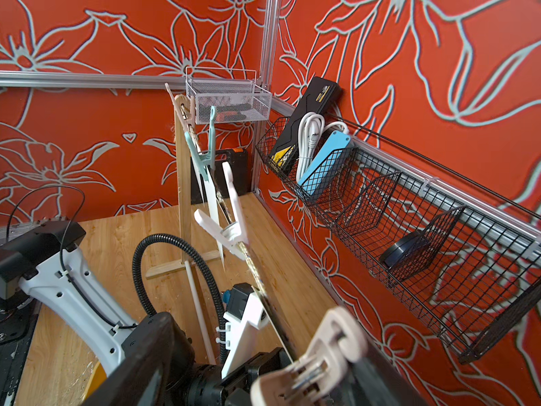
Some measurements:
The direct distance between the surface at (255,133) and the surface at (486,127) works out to 0.721 meters.
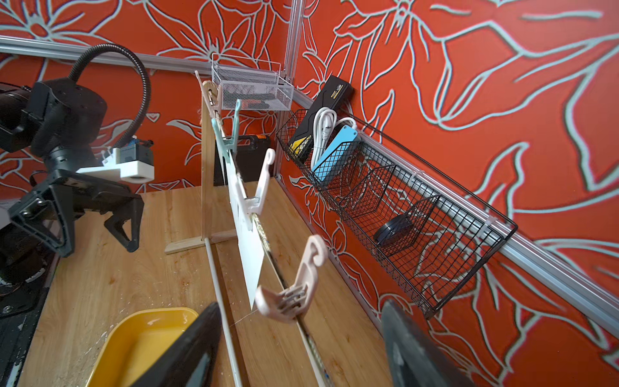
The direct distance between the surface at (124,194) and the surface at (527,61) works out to 0.631 meters.
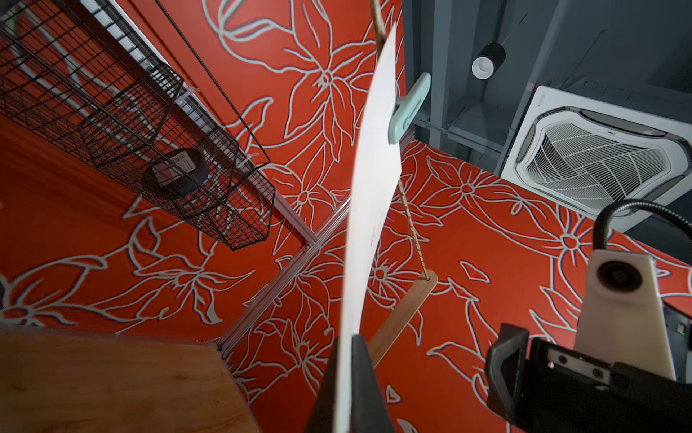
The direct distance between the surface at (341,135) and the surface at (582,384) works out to 0.648 meters.
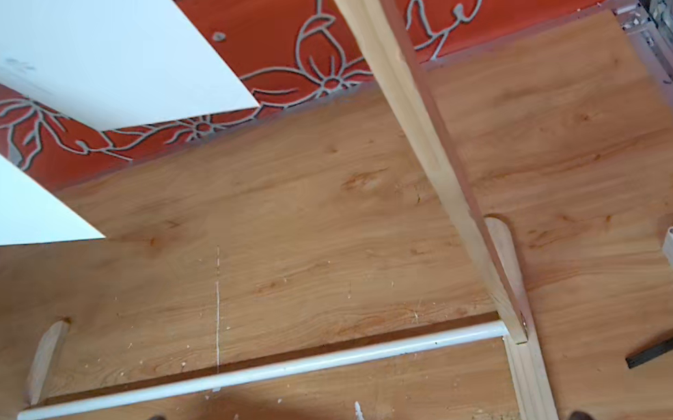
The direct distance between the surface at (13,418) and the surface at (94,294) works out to 0.156 meters.
